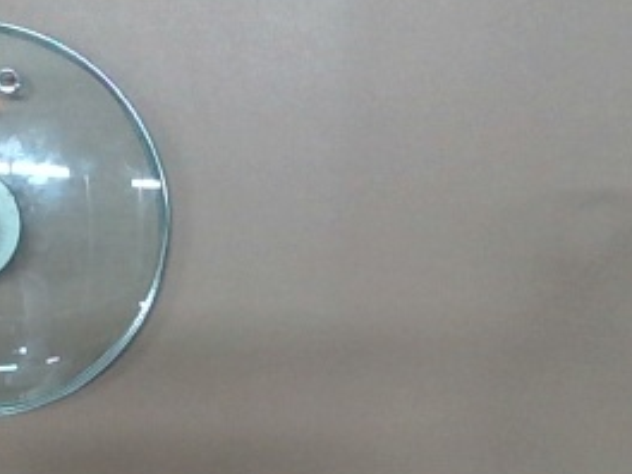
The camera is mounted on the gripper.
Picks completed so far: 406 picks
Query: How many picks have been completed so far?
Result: 406 picks
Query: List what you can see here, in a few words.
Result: A glass lid, a plain brownish surface
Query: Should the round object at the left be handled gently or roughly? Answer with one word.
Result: Gently
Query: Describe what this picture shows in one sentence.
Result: A round clear glass lid, partly cut off by the left edge of the picture, lies on a plain brownish-grey surface.
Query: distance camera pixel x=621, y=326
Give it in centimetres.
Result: 59
